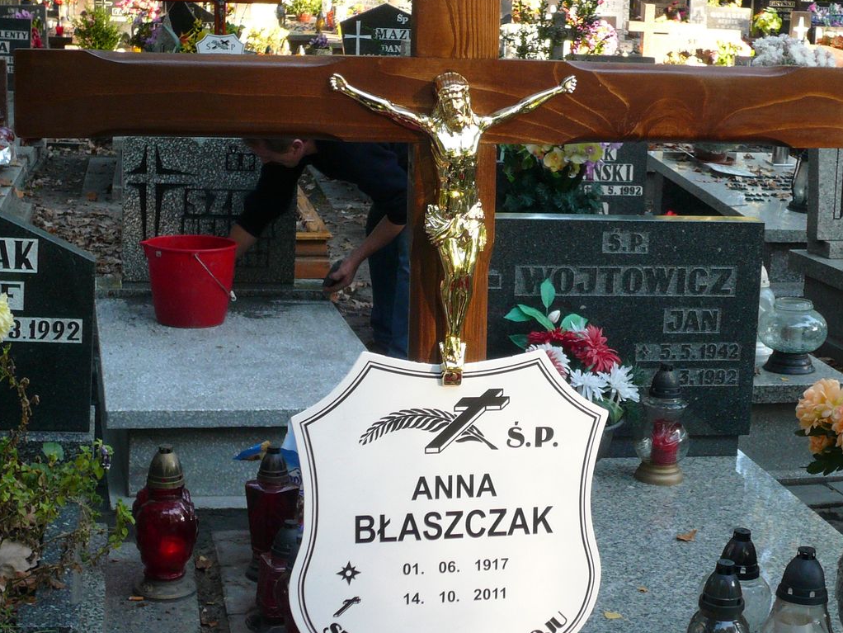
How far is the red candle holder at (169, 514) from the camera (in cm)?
408.0
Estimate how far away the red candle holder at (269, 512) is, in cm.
424.9
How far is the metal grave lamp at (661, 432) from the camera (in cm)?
440.2
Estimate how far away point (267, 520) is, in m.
4.179
